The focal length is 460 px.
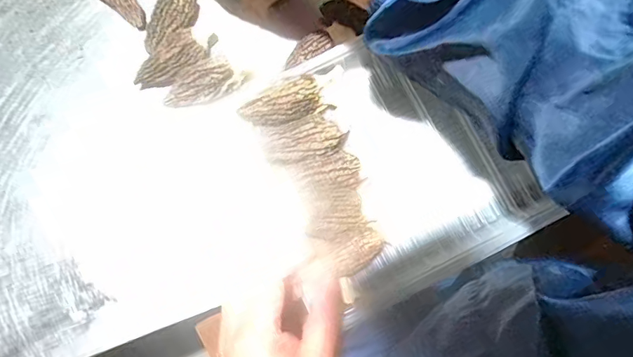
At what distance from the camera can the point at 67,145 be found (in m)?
0.404

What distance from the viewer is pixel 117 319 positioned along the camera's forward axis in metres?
0.370

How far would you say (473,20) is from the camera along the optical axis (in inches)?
9.66

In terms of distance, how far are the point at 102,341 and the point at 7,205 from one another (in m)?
0.145

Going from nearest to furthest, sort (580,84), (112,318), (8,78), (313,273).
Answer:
(580,84) < (313,273) < (112,318) < (8,78)

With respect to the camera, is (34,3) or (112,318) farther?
(34,3)

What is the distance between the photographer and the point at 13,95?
41.3cm

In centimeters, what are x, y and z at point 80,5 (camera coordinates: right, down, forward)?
(-21.9, -16.0, 42.3)

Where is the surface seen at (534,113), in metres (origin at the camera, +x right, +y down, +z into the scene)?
(0.125, -0.037, 0.263)

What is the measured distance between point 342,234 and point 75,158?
0.806ft

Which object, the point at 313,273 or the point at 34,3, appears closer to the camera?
the point at 313,273

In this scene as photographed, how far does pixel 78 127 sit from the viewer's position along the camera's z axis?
1.333ft

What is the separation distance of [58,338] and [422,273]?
0.986 ft

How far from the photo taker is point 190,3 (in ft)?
1.314

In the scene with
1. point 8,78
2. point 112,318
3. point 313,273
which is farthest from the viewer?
point 8,78

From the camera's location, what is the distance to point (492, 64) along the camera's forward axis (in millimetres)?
252

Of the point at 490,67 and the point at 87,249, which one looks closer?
the point at 490,67

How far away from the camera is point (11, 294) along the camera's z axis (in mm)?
379

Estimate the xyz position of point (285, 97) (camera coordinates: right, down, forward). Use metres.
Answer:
(-0.024, -0.063, 0.357)

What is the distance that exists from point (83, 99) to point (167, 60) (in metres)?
0.089

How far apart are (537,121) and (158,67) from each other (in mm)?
301

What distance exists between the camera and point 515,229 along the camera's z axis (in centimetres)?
36.0

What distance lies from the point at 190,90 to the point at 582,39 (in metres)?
0.289
